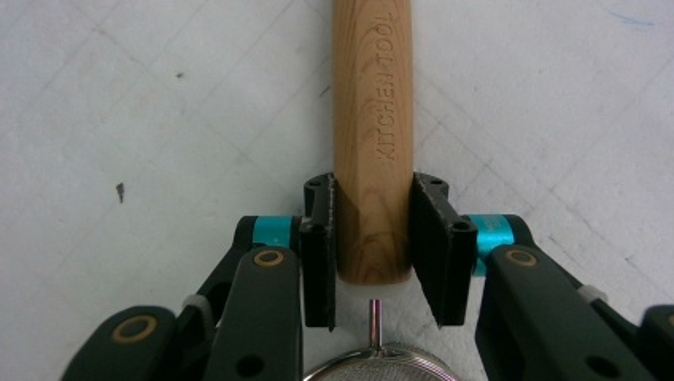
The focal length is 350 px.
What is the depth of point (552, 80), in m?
0.107
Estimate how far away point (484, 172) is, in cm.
10.8
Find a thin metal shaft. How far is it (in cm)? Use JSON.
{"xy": [375, 304], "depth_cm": 9.2}
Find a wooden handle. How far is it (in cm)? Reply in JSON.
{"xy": [371, 21], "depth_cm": 8.3}
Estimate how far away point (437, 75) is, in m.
0.107
